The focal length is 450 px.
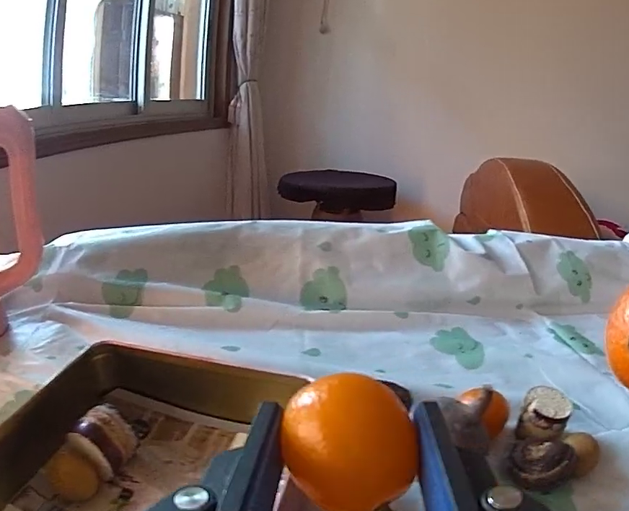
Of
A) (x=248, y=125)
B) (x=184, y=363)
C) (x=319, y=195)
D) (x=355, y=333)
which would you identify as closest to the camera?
(x=184, y=363)

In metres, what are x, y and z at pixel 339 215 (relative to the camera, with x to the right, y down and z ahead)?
(0.121, -0.198, 2.166)

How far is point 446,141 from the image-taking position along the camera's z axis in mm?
2357

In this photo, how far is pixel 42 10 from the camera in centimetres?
109.5

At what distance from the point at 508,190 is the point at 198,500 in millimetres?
1516

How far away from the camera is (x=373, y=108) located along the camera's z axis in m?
2.41

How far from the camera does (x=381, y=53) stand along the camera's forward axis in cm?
231.5

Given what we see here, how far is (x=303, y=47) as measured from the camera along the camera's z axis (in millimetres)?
2412

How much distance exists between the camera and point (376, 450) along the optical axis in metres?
0.10

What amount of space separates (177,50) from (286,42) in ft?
2.48

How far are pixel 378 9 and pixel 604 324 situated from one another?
2380 millimetres

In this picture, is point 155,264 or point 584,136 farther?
point 584,136

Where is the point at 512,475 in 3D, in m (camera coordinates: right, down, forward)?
(0.107, 0.118, 0.201)

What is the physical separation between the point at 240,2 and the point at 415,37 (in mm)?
977

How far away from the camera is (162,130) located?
1763mm

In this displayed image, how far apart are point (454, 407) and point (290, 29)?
2624mm

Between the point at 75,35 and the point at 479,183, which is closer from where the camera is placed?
the point at 75,35

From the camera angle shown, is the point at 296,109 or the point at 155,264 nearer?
the point at 155,264

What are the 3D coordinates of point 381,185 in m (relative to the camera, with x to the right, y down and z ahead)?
(0.326, -0.345, 2.134)

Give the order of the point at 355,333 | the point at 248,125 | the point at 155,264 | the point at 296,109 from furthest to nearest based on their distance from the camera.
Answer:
the point at 296,109
the point at 248,125
the point at 155,264
the point at 355,333

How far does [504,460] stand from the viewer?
219 millimetres

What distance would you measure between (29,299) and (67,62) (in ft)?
4.24

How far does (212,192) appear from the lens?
7.323 feet
